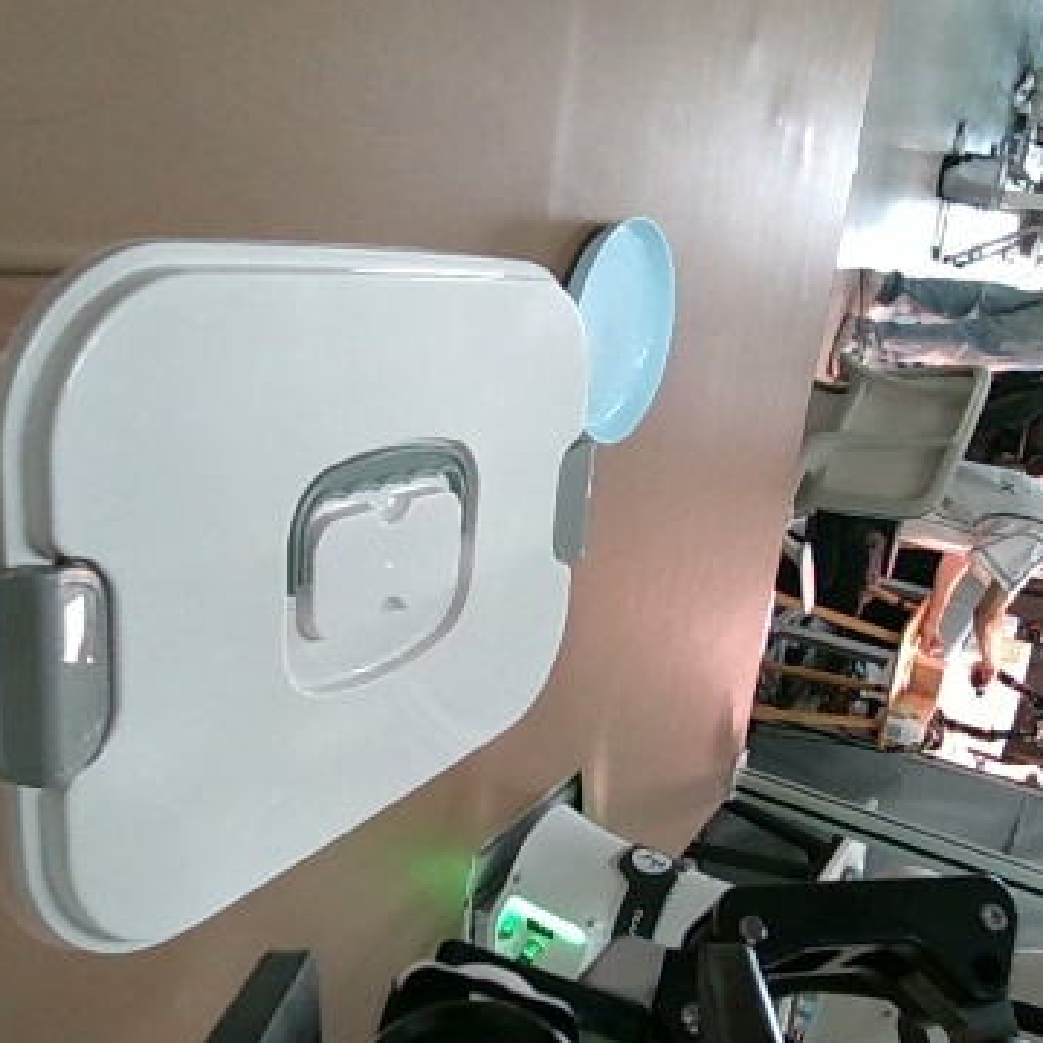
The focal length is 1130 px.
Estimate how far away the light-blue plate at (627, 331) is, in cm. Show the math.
True size ≈ 18.2 cm
Opposite edges: (620, 221), (620, 441)
Size in pixels = 441 - 221 = 220 px
Depth = focal length * true size / size in pixels = 1130 * 18.2 / 220 = 93.5 cm
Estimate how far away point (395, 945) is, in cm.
86.8
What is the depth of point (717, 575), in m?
1.35
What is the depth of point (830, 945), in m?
0.22
